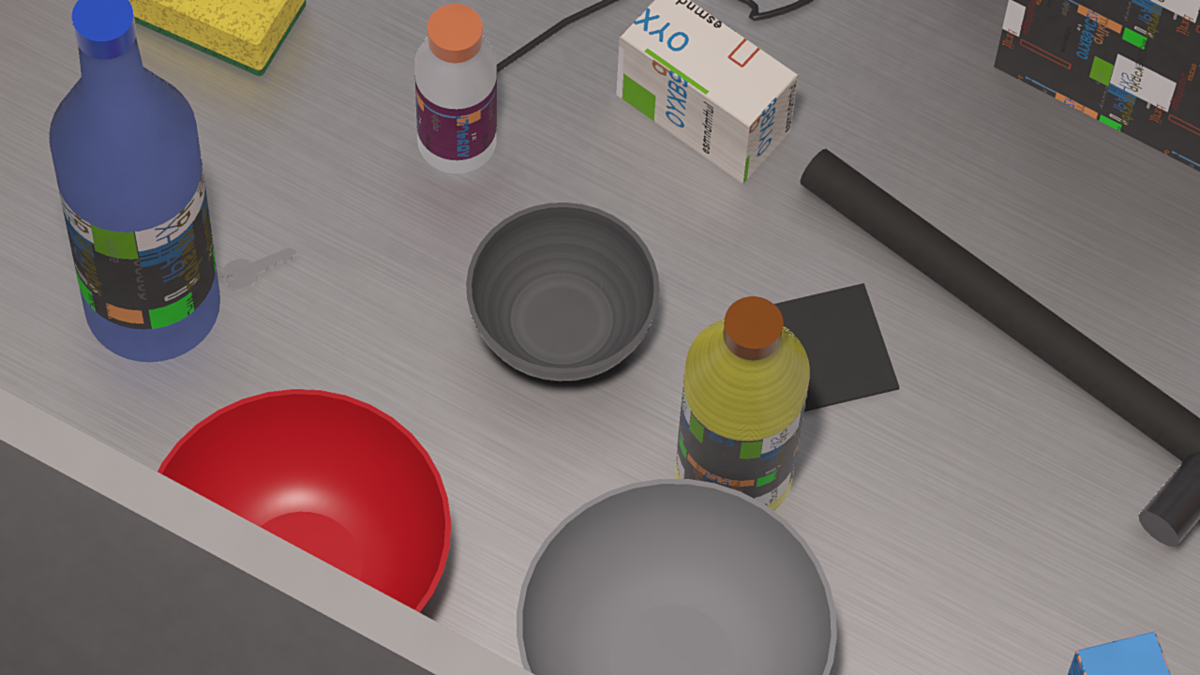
Question: Where along the depth axis is the bowl at column 562, row 291, counting from the camera, in meters?
Answer: ~2.12 metres

Question: Measure the bottle at column 133, row 195 to the bowl at column 562, row 291, straight line. I need it in meters.
Answer: ~0.29 metres

Question: Tell me the distance from the viewpoint to the box at column 706, row 85. I need it in meters.
Answer: ~2.11 metres

Question: From where this photo was taken, how far away is the bottle at column 133, row 195, in meters?
Answer: ~1.93 metres

Question: Estimate the distance between the camera and the spot at column 422, row 562. I need it in meters.
Answer: ~2.02 metres

Question: What distance separates the spot at column 743, row 109 from the camera, in meters?
Answer: ~2.11 metres

Question: depth from camera for the spot at column 173, row 473
I need it in meters.
Answer: ~2.02 metres

